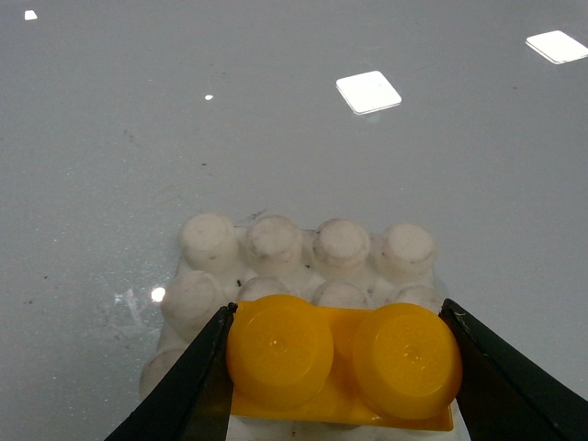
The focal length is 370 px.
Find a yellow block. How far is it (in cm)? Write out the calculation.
Position in the image: (305, 362)
Edges: (226, 352), (461, 369)
Size in pixels = sqrt((461 - 226)^2 + (369 - 352)^2) = 236 px
True size ≈ 5.4 cm
Distance = focal length * true size / size in pixels = 370 * 5.4 / 236 = 8.5 cm
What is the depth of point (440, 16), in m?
0.344
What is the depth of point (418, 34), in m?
0.326
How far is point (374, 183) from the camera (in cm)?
22.6
